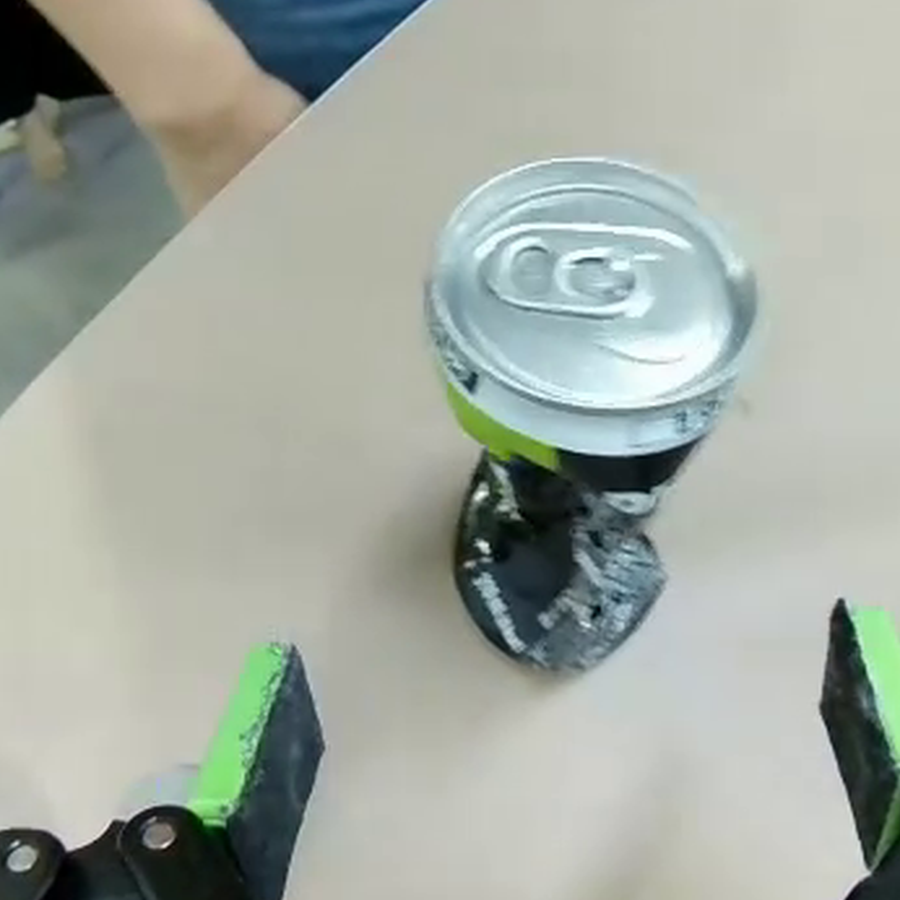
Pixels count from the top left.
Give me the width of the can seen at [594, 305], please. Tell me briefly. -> Best guess: 1.6 inches.
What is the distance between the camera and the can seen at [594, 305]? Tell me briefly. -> Somewhere near 5.8 inches.
